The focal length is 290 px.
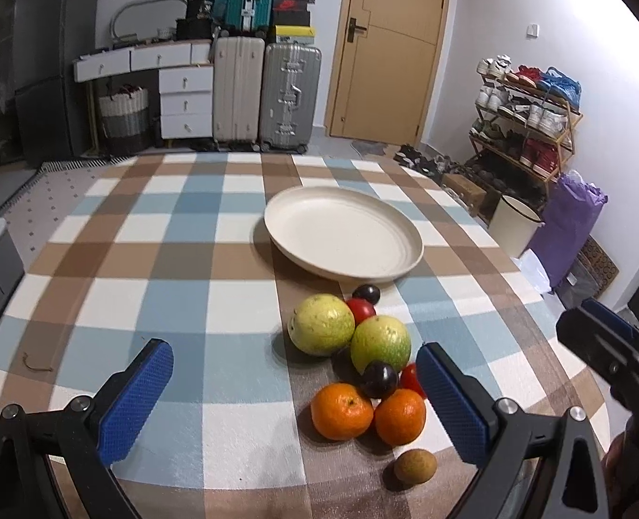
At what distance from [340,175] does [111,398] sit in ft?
2.048

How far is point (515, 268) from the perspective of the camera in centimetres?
46.3

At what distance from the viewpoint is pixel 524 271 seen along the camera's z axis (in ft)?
4.455

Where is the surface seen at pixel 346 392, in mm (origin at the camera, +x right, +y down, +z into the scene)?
(23, 102, 206)

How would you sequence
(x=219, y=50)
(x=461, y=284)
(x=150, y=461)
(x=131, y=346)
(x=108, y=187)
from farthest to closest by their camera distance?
(x=219, y=50)
(x=108, y=187)
(x=461, y=284)
(x=131, y=346)
(x=150, y=461)

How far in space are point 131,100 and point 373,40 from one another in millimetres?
2410

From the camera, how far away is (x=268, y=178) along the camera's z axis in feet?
1.821

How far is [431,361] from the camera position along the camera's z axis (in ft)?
0.325

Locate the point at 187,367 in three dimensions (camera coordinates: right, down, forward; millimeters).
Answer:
(-116, 97, 228)

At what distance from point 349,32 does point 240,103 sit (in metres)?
1.450

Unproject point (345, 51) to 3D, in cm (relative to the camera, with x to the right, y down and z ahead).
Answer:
(31.8, -213.0, 244.4)

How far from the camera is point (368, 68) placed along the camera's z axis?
2609mm

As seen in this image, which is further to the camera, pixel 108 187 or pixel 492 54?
pixel 492 54

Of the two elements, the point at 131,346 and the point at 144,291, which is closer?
the point at 131,346

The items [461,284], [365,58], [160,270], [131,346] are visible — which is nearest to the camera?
[131,346]

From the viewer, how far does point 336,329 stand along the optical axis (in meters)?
0.239

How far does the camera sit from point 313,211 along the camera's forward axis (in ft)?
1.515

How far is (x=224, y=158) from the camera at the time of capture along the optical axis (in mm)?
613

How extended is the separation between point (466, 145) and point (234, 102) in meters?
2.225

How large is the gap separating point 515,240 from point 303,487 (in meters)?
1.660

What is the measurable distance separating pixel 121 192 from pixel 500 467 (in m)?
0.596

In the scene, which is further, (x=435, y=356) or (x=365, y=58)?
(x=365, y=58)

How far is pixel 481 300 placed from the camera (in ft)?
1.227
